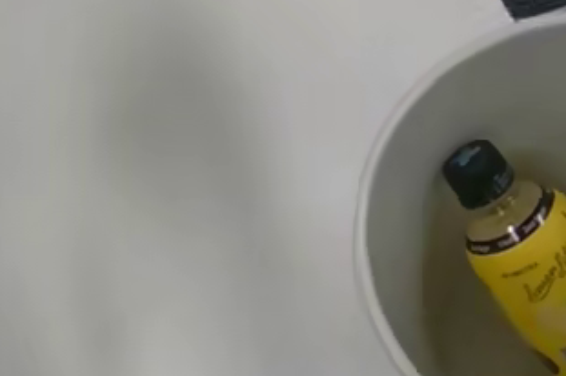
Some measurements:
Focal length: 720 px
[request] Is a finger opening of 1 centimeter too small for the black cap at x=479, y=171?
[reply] yep
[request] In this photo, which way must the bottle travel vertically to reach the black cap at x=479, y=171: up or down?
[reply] up
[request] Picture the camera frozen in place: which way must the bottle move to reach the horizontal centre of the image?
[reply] left
